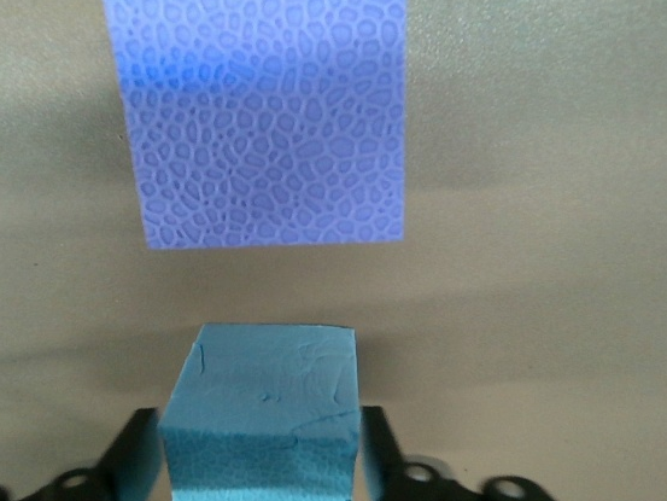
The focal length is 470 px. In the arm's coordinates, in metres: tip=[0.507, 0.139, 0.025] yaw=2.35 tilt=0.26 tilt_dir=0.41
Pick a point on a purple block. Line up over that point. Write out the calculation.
Purple block: pixel (259, 76)
Going straight down, the gripper lands at: (260, 430)
Offset right in the image: about 0.009 m
Offset up in the image: about 0.115 m
Image right, in the arm's axes = (cos(yaw), sin(yaw)) = (cos(2.35), sin(2.35)) = (-0.703, 0.711)
Image up, in the arm's axes = (-sin(yaw), cos(yaw)) = (-0.711, -0.703)
Move = offset right * image right + offset up * image up = 0.009 * (-0.703, 0.711) + 0.115 * (-0.711, -0.703) = (-0.088, -0.074) m
New position = tip + move = (0.507, 0.139) + (-0.088, -0.074) = (0.419, 0.065) m
Length of the move = sqrt((-0.088)^2 + (-0.074)^2) = 0.115 m
Already lined up (within 0.02 m)? 0.115 >= 0.02, so no
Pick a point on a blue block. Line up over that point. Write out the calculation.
Blue block: pixel (259, 421)
Going straight down, the gripper lands at: (260, 430)
Offset right in the image: about 0.003 m
Offset up in the image: about 0.019 m
Image right, in the arm's axes = (cos(yaw), sin(yaw)) = (cos(2.35), sin(2.35)) = (-0.703, 0.711)
Image up, in the arm's axes = (-sin(yaw), cos(yaw)) = (-0.711, -0.703)
Move = offset right * image right + offset up * image up = 0.003 * (-0.703, 0.711) + 0.019 * (-0.711, -0.703) = (-0.016, -0.011) m
New position = tip + move = (0.507, 0.139) + (-0.016, -0.011) = (0.491, 0.128) m
Length of the move = sqrt((-0.016)^2 + (-0.011)^2) = 0.019 m
Already lined up (within 0.02 m)? 0.019 < 0.02, so yes
